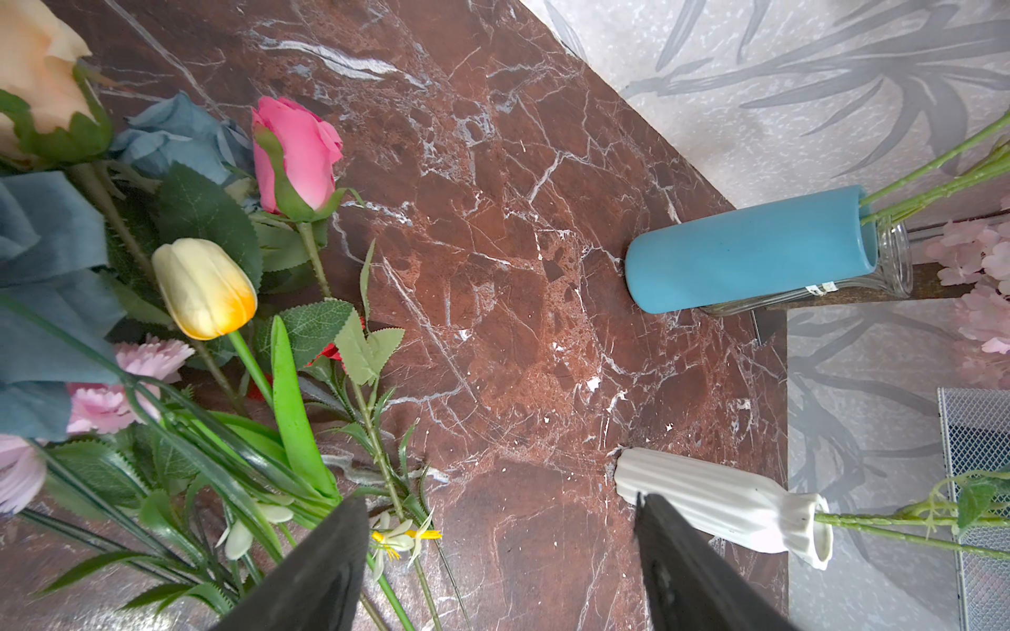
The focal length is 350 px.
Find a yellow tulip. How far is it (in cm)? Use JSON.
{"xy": [205, 285], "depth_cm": 15.9}
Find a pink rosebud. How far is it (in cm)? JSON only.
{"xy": [310, 141], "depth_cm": 18.8}
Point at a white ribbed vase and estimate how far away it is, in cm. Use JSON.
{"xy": [731, 502], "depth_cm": 30.7}
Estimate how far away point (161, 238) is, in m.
0.179
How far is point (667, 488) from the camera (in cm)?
35.6
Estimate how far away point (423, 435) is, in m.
0.291
